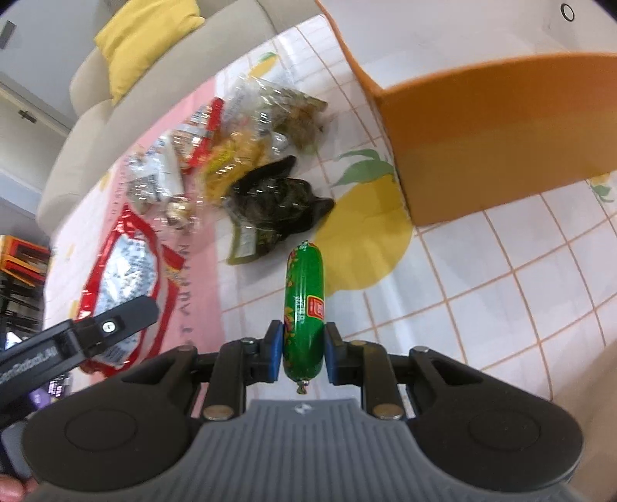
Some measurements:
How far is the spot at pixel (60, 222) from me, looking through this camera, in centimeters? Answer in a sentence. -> The distance from the camera to the spot at pixel (60, 222) is 72.3 cm.
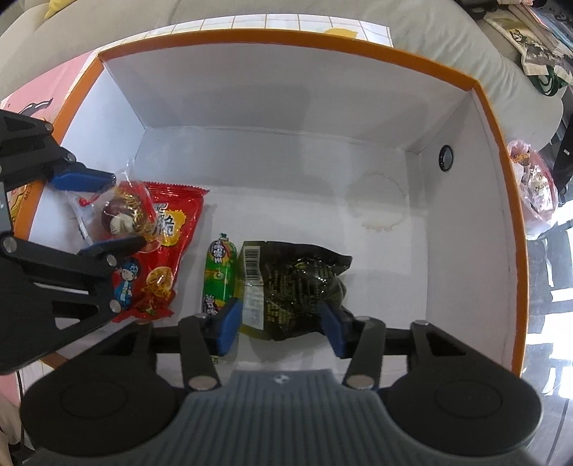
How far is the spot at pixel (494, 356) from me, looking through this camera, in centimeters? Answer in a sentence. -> The distance from the camera to the spot at pixel (494, 356) is 11.0 cm.
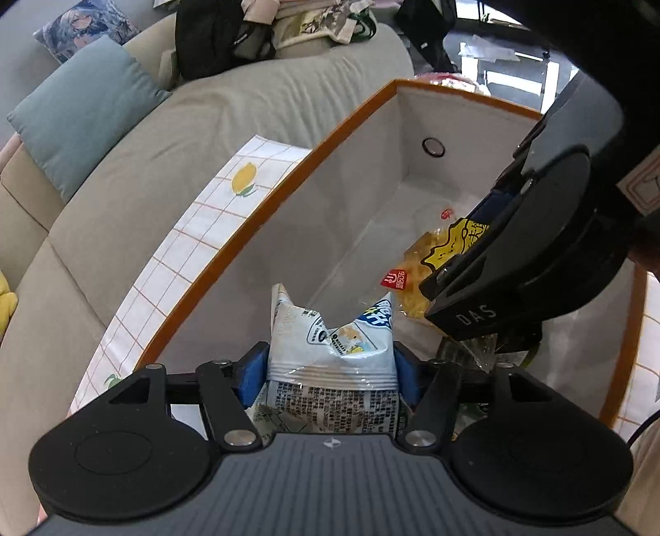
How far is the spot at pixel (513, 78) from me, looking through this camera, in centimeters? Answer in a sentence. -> The distance from the camera to the spot at pixel (513, 78) is 122.4 cm.
